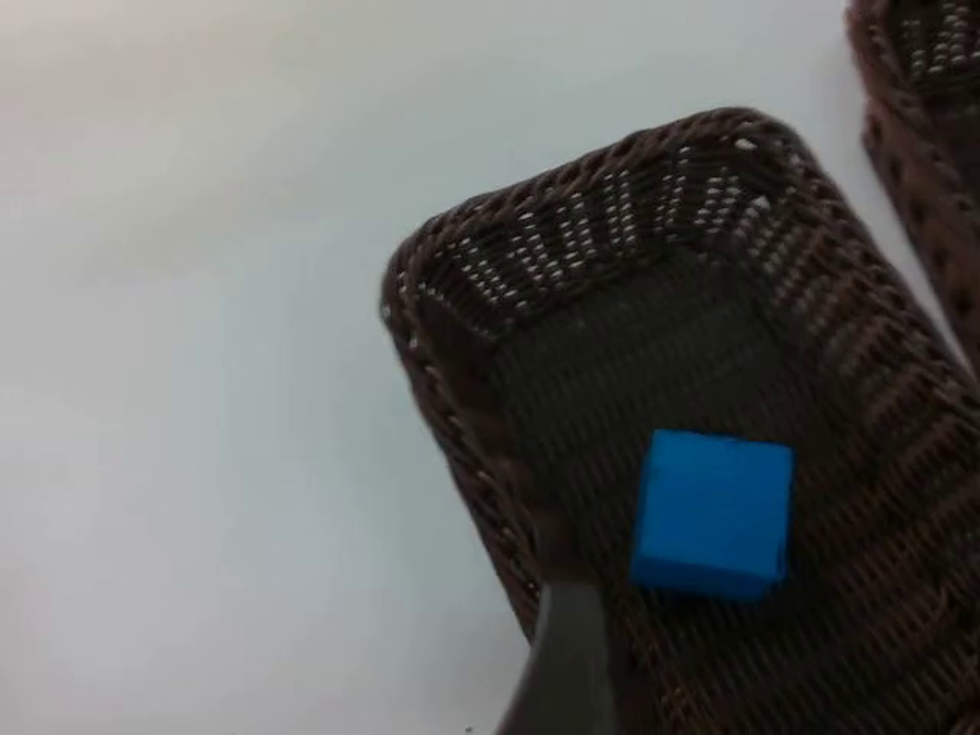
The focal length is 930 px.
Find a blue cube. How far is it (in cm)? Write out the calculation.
Location: (712, 513)
Endpoints: (637, 507), (789, 524)
Size in pixels = sqrt((789 - 637)^2 + (524 - 507)^2) = 153 px
True size ≈ 5.3 cm
Distance from the camera = focal length * true size / size in pixels = 930 * 5.3 / 153 = 32.2 cm
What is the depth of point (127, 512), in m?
0.41
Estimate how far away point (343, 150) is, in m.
0.48
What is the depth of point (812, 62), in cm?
49.8
